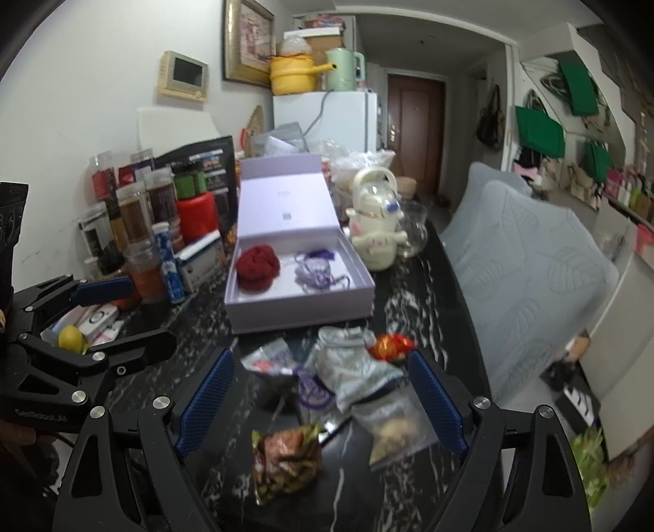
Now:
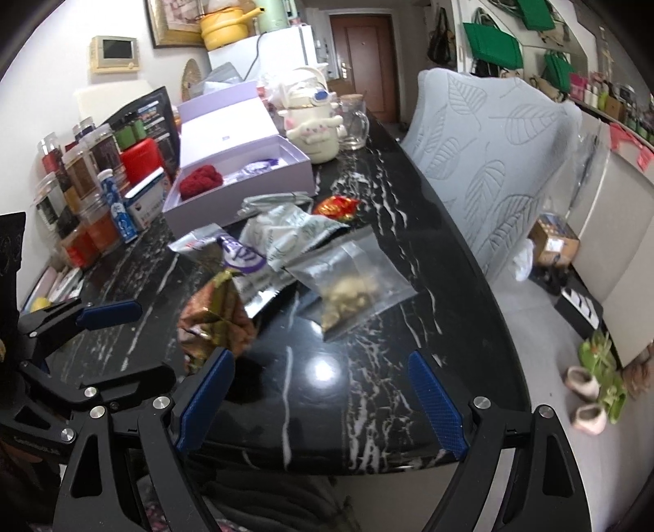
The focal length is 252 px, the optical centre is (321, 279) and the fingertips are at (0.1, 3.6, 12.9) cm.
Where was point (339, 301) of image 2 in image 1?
[388, 443]
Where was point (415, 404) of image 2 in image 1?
[426, 515]
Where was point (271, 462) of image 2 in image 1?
out of view
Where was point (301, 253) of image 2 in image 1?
[363, 398]
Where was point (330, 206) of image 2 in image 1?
[389, 346]
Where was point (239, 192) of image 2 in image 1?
[304, 305]
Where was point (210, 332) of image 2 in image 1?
[297, 471]
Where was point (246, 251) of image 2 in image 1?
[318, 390]
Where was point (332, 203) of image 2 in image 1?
[390, 342]
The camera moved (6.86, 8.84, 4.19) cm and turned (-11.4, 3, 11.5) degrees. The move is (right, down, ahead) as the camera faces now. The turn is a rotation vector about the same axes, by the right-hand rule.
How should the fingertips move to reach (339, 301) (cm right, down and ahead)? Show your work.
In image 1: (388, 443)
Lens distortion: too large to triangulate
Depth by eye ≈ 20.1 cm
Right of the camera = (x - centre x) × depth / focal length = (339 - 321) × 20.1 / 252 = 1.4 cm
Down from the camera = (y - centre y) × depth / focal length = (301 - 279) × 20.1 / 252 = 1.8 cm
From the fingertips = (right, down, depth) - fingertips = (1.4, 1.8, 20.1) - (0.1, 3.6, 12.9) = (1.3, -1.8, 7.2) cm
Would the fingertips close on that exact spot? no
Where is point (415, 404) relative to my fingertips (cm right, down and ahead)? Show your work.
In image 1: (426, 515)
Lens distortion: too large to triangulate
Depth by eye ≈ 15.0 cm
Right of the camera ≈ 6.5 cm
Down from the camera ≈ 8.6 cm
From the fingertips = (right, down, depth) - fingertips = (6.5, 8.6, 15.0) - (0.1, 3.6, 12.9) = (6.4, 5.0, 2.1) cm
Would the fingertips close on that exact spot? no
